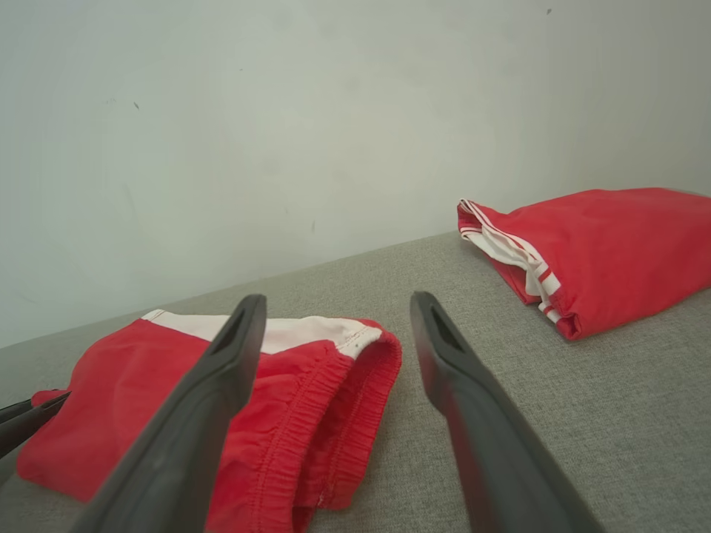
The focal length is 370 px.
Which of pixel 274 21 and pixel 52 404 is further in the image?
pixel 274 21

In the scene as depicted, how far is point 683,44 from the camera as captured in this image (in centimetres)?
46.7

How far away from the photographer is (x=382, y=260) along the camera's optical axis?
394mm

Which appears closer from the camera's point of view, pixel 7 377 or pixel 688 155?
pixel 7 377

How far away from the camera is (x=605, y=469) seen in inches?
6.17

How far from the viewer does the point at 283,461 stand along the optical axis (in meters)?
0.153

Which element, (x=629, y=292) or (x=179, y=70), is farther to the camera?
(x=179, y=70)

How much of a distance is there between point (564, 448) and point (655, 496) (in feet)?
0.125

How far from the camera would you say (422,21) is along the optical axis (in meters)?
0.468

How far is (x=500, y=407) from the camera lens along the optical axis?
0.069 metres

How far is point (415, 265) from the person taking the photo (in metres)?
0.362

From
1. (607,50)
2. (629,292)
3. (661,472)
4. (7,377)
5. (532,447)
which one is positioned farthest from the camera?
(607,50)

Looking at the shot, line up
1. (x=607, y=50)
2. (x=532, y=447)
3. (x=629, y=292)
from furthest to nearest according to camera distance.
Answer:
(x=607, y=50), (x=629, y=292), (x=532, y=447)

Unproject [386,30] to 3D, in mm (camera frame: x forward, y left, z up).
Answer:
(473, -38, 294)

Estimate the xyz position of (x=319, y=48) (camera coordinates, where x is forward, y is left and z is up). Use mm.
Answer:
(482, 46, 278)

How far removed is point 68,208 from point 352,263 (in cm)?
48.7

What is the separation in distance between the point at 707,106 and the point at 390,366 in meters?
0.619

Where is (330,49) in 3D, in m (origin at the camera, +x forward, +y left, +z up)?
(0.482, 0.032, 0.277)

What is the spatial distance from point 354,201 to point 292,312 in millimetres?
273

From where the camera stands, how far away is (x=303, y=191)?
21.94 inches

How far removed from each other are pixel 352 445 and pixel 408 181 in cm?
44.2

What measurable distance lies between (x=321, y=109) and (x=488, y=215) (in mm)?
288

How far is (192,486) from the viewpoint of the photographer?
0.200 ft
